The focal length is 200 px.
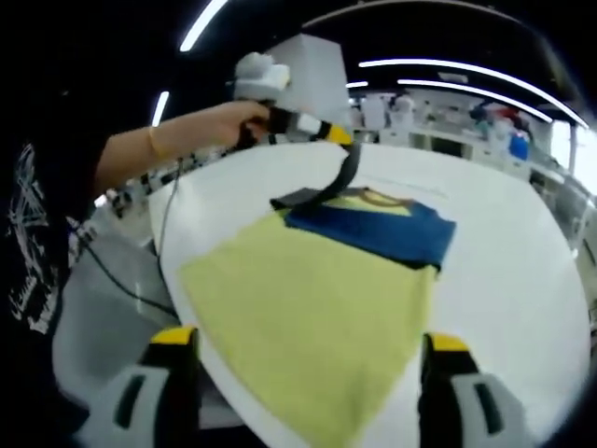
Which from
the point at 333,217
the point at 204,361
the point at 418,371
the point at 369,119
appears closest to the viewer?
the point at 418,371

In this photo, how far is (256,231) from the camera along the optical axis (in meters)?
0.386

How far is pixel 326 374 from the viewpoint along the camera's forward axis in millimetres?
151

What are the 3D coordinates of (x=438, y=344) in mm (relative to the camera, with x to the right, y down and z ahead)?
(71, 55, 76)

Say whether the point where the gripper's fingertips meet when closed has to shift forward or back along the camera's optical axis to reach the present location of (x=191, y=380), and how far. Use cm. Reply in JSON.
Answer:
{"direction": "back", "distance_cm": 7.0}

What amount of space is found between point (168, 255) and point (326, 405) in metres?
0.433

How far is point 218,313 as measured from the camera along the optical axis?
22.9 cm

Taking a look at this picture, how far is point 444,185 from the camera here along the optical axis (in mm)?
448

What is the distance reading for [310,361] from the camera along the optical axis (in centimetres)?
16.5

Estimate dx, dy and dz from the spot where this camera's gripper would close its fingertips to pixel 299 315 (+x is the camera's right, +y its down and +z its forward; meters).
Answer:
(-0.018, 0.030, 0.086)

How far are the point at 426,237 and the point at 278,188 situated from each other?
444 millimetres

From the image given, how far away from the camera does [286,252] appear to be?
0.314 metres

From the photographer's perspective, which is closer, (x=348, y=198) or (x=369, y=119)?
(x=348, y=198)

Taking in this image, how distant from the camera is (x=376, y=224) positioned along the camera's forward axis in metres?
0.331

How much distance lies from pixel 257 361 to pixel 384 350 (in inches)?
5.03

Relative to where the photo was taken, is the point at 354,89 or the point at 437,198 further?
the point at 354,89

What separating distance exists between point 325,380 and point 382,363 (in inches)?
2.21

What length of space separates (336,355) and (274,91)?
30.7 centimetres

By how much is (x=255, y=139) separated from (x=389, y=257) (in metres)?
0.248

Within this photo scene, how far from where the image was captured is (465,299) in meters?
0.176

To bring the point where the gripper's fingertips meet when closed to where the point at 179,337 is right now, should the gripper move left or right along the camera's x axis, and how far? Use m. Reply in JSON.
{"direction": "left", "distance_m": 0.079}

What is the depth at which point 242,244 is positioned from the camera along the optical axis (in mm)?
356

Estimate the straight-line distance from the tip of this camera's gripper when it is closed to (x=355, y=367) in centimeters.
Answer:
7.5

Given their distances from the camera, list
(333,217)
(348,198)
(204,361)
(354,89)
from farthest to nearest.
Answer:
1. (354,89)
2. (348,198)
3. (333,217)
4. (204,361)

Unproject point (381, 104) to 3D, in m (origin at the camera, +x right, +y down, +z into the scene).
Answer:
(0.942, -1.704, 1.870)

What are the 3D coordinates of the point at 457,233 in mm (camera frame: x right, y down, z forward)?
(271, -13, 276)
